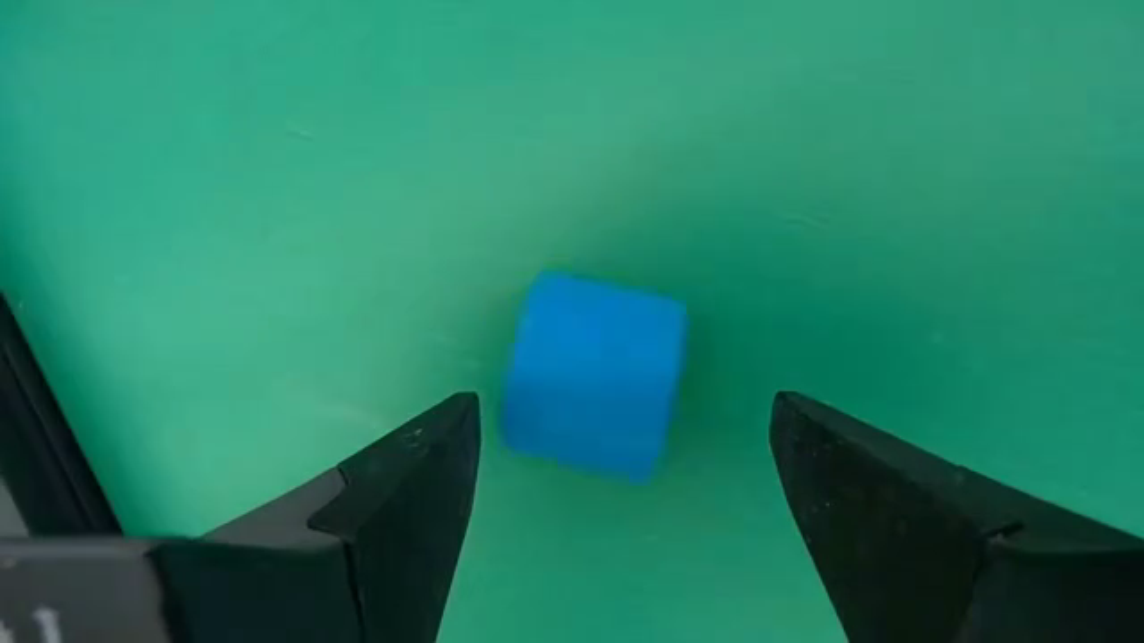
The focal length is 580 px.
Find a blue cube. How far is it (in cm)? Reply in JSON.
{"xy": [597, 374], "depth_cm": 10.7}
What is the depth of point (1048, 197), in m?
0.112
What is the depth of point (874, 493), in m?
0.076
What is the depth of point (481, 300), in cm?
12.7
